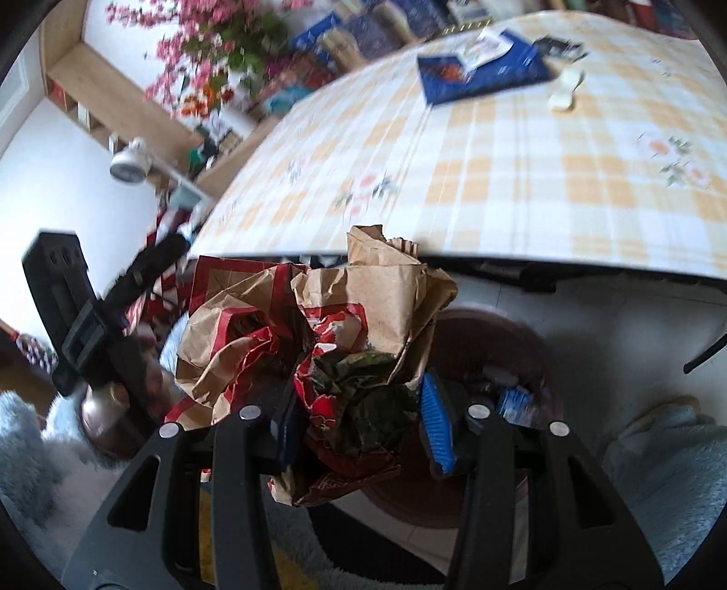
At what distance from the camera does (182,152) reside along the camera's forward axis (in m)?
1.48

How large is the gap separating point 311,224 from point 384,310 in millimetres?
195

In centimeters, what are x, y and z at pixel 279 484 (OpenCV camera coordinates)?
(-3.1, 7.0, 8.0)

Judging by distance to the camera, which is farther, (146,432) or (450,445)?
(146,432)

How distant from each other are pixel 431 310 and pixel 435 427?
44mm

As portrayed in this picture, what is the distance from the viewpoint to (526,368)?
0.32 metres

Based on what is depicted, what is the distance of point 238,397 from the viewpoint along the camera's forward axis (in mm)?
112

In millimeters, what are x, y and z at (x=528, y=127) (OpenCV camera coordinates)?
(136, -136, 173)

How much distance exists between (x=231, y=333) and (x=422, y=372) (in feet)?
0.29

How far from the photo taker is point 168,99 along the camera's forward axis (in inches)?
28.67

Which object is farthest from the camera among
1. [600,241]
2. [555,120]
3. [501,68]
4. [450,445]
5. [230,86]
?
[230,86]

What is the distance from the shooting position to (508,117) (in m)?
0.19

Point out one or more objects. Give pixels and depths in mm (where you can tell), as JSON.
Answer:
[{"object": "small dark wrapper", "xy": [559, 45]}, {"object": "blue packet", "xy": [477, 72], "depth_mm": 224}, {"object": "bin", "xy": [513, 340], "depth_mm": 286}, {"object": "shaggy rug", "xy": [27, 454]}, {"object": "grey fluffy slipper", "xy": [659, 449]}]

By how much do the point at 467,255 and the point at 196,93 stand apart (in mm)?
1411

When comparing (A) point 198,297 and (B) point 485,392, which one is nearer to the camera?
(A) point 198,297

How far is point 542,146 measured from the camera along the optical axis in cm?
15.8

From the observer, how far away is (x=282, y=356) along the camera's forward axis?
0.13 meters

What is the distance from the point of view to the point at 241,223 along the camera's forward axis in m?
0.40
